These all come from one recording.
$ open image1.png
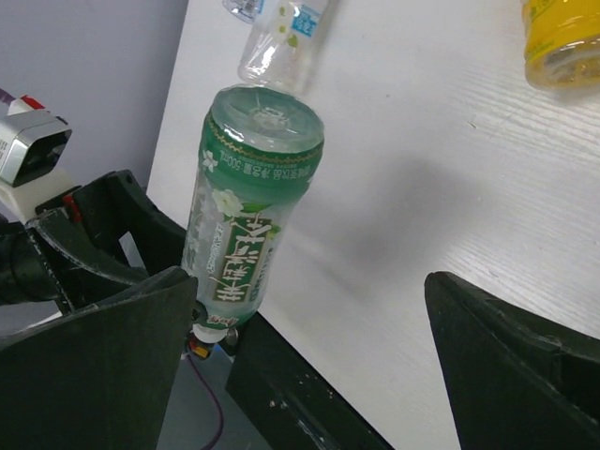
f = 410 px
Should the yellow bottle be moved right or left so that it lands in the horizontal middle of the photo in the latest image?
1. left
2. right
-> 1
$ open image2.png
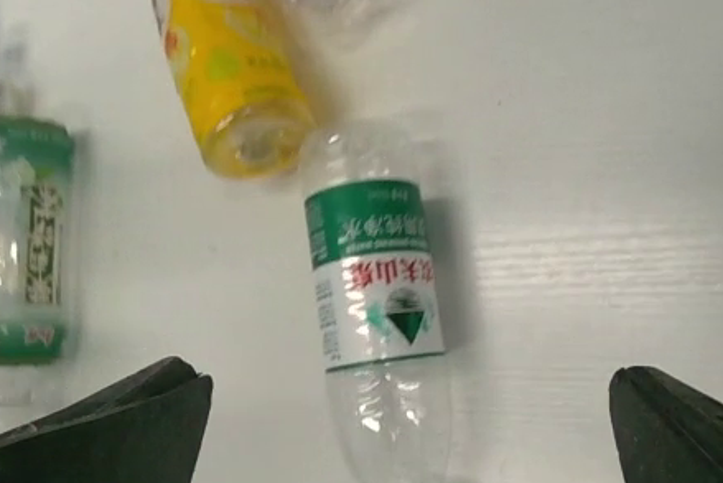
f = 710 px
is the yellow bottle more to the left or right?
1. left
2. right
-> 1
